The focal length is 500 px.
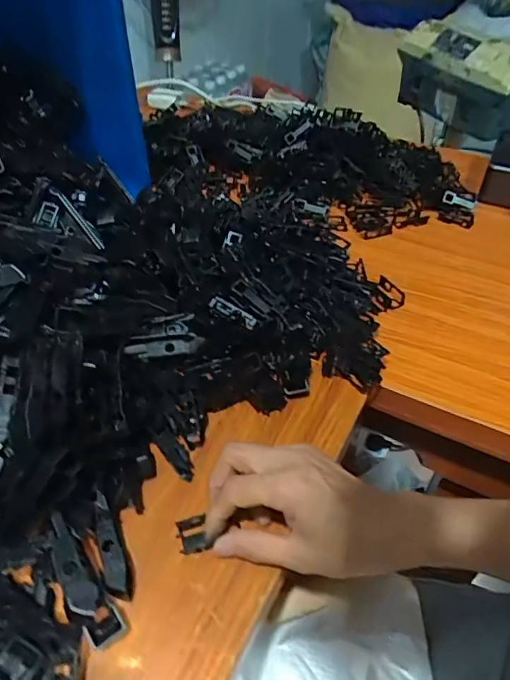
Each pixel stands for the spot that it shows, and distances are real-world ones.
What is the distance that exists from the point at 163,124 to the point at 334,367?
0.461 m

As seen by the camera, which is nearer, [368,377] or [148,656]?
[148,656]

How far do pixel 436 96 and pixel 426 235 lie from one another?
485 millimetres

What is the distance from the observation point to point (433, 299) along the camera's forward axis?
1.579 feet

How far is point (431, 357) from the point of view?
432 mm

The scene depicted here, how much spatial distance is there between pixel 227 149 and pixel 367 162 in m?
0.183

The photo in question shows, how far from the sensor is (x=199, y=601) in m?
0.290

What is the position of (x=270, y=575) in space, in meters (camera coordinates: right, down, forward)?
(0.009, 0.141, 0.298)

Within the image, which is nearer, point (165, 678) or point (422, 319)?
point (165, 678)

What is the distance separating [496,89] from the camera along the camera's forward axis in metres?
0.822

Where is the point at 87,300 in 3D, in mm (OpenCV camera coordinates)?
(-118, -28, 350)

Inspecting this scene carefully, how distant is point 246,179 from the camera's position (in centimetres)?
65.0

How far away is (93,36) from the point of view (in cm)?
46.1

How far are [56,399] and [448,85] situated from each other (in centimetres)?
87.7

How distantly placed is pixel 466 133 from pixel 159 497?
0.864 meters

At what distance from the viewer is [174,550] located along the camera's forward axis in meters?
0.310

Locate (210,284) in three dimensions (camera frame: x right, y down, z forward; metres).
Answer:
(-0.037, -0.046, 0.413)

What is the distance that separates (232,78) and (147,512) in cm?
154.1

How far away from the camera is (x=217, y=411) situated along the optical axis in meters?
0.387

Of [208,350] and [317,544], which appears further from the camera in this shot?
[208,350]

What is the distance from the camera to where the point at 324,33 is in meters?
2.070

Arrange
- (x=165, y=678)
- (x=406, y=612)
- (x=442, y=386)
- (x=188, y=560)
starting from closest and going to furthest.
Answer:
(x=165, y=678), (x=188, y=560), (x=406, y=612), (x=442, y=386)

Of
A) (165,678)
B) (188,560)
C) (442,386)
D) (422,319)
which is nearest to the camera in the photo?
(165,678)
